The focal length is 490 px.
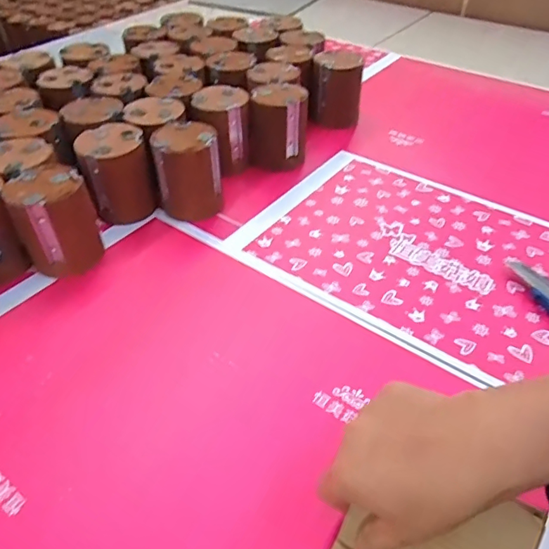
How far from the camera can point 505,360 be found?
462 mm

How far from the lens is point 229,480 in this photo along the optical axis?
404mm

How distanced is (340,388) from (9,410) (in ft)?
0.956

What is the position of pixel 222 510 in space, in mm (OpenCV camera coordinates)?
(-42, 188, 392)

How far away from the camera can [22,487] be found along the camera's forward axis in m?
0.380

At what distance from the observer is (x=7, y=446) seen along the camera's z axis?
40.3 centimetres

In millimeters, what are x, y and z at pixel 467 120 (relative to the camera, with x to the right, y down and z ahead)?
(351, -281, 894)

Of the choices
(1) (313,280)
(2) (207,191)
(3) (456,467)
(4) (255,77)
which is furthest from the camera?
(4) (255,77)

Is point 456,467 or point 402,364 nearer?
point 456,467

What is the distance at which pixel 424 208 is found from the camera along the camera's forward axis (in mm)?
639

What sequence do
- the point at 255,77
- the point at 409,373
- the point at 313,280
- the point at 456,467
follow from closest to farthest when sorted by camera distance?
1. the point at 456,467
2. the point at 409,373
3. the point at 313,280
4. the point at 255,77

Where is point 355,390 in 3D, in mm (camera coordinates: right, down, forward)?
(73, 104, 441)

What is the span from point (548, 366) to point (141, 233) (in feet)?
1.526

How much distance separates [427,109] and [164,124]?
54.2 centimetres

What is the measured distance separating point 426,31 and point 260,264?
3.118ft

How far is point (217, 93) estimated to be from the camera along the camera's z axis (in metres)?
0.660

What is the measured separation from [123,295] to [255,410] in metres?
0.200

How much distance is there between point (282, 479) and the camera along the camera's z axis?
1.330 feet

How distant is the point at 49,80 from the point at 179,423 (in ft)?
1.765

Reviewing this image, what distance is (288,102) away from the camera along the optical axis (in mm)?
642

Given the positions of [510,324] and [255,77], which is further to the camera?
[255,77]

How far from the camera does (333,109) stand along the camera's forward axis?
2.527ft

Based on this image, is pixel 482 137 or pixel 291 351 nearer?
pixel 291 351
